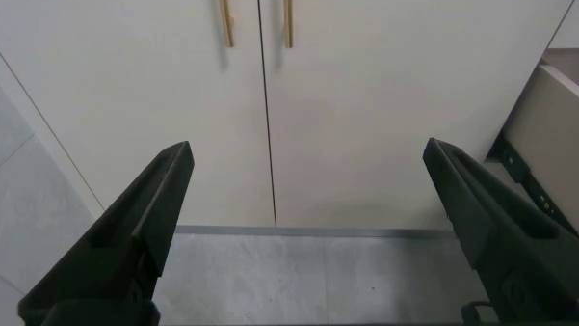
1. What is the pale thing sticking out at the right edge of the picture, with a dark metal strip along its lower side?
It looks like a pulled-out drawer with a dark metal runner.
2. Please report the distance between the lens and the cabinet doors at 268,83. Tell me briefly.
Roughly 50.0 cm.
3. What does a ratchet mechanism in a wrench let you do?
It lets you turn a fastener in one direction while swinging the handle back freely, without lifting the wrench off.
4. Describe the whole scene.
The camera looks at a pair of plain off-white cabinet doors with slim gold-coloured handles, above a grey floor. Two black gripper fingers reach in from the lower left and lower right. What looks like an open drawer juts out at the right edge.
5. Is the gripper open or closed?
The gripper is open, with its two fingers spread wide apart.
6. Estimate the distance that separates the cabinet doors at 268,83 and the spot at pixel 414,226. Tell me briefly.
50.9 cm
